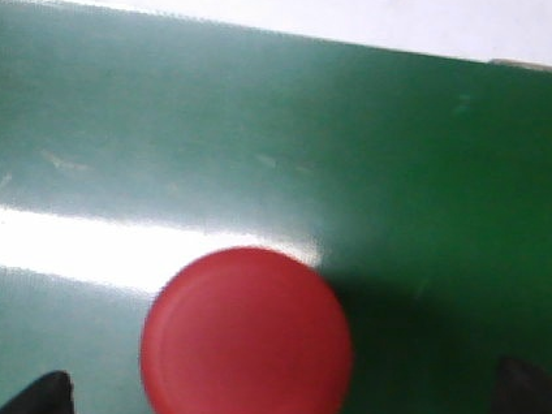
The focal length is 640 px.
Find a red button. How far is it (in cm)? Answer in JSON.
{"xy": [246, 346], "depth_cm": 12.0}
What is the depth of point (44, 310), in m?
0.188
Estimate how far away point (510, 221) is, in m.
0.187
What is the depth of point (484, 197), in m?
0.188
